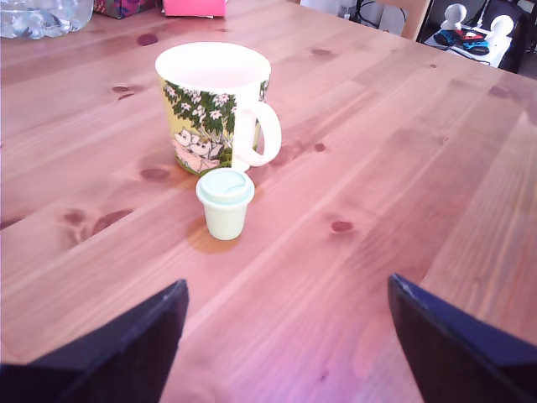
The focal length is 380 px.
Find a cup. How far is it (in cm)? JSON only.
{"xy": [213, 81], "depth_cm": 31.5}
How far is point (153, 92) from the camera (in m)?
0.397
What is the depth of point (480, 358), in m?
0.077
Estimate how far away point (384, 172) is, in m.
0.329
